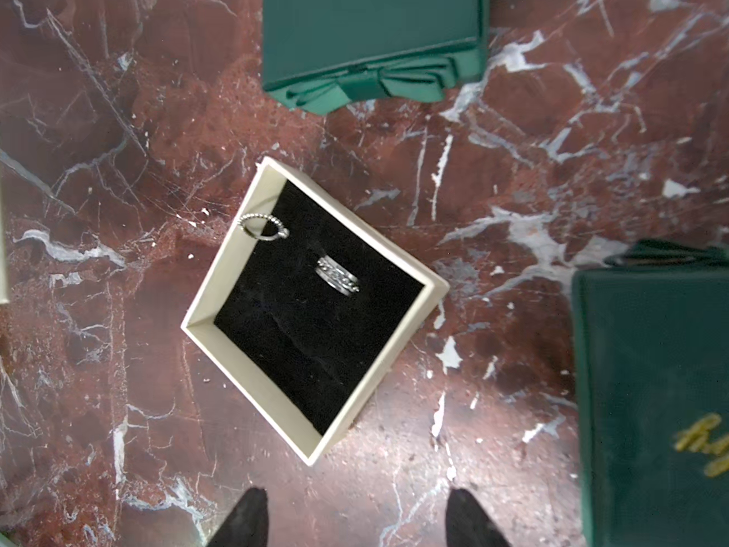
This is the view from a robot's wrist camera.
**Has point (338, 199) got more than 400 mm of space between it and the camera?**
no

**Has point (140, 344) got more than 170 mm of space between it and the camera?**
yes

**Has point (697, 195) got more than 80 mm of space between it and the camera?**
yes

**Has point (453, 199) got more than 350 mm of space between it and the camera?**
no

